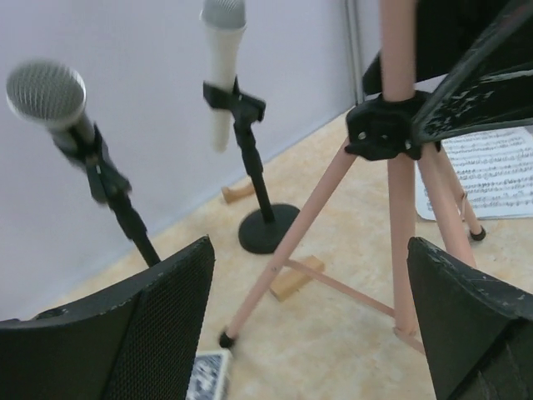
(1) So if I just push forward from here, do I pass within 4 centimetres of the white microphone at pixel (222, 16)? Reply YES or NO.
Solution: NO
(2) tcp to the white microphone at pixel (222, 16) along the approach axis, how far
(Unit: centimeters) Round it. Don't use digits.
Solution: thirty centimetres
